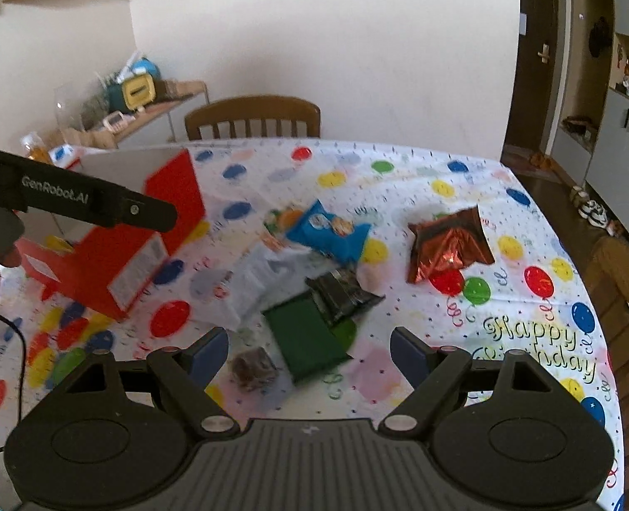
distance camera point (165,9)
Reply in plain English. It's about 89.5 centimetres away.
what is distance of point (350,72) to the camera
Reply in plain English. The camera is 102.6 centimetres from point (350,72).
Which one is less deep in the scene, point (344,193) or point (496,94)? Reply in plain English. point (344,193)
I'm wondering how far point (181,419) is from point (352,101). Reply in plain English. Somewhere around 123.4 centimetres.
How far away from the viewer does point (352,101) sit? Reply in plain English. Close to 110.2 centimetres.
